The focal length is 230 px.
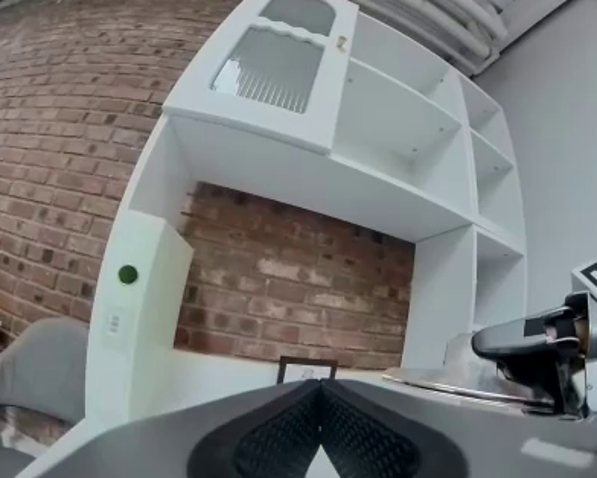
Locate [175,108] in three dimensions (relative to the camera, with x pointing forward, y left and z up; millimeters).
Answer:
(348, 207, 221)

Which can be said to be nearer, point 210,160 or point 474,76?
point 210,160

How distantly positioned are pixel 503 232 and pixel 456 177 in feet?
0.687

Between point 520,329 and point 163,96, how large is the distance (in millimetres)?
1043

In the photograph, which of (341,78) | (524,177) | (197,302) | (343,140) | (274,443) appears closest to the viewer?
(274,443)

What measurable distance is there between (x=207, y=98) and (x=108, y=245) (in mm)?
283

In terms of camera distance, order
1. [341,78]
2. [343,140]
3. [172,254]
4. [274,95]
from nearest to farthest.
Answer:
[172,254], [274,95], [341,78], [343,140]

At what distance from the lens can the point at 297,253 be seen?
677 millimetres

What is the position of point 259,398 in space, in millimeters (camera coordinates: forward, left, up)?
(82, 18, -66)

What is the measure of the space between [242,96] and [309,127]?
0.440ft

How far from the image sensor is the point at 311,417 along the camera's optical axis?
0.086 m

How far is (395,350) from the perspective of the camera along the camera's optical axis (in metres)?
0.682

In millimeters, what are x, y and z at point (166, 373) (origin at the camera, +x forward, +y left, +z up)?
(428, 301, -290)

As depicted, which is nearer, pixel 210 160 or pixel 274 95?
pixel 274 95

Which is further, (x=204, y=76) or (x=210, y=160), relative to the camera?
(x=210, y=160)

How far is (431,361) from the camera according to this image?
479 millimetres

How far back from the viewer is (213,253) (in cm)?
62.0

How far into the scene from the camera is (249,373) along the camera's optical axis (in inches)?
19.40

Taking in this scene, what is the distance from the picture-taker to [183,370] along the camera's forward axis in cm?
45.9

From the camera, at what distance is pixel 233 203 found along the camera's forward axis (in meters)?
0.665

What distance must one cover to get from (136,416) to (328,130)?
56.7 cm

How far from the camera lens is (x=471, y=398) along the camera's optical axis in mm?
141

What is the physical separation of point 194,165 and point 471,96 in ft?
3.397
